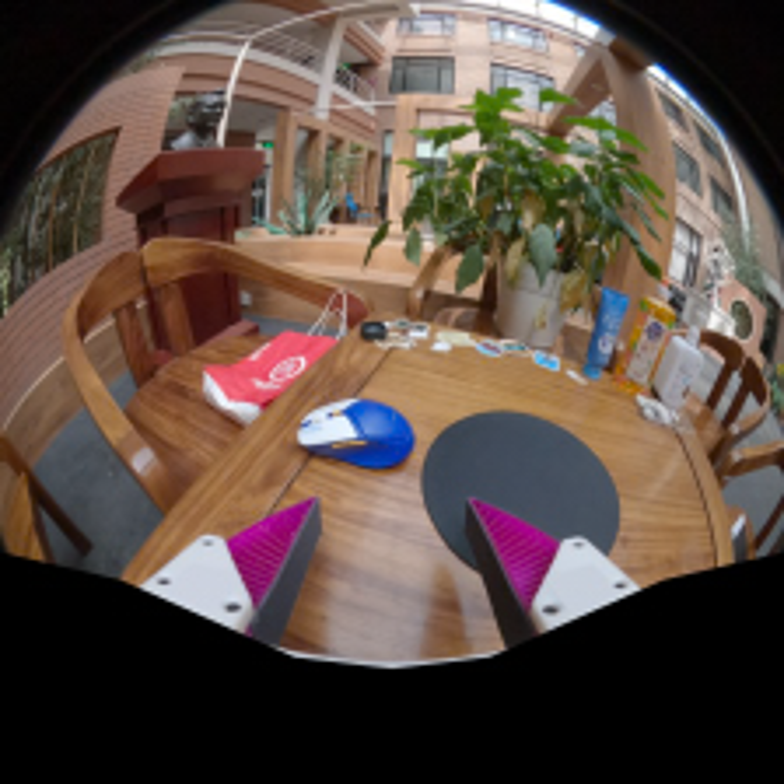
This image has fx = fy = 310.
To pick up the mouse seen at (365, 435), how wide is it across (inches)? 2.1 inches
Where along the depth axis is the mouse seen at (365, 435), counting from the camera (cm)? 26.0 centimeters
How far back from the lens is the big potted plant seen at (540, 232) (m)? 0.602 meters
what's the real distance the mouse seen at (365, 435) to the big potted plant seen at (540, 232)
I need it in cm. 66.1 centimeters
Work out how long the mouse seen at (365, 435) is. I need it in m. 0.102 meters
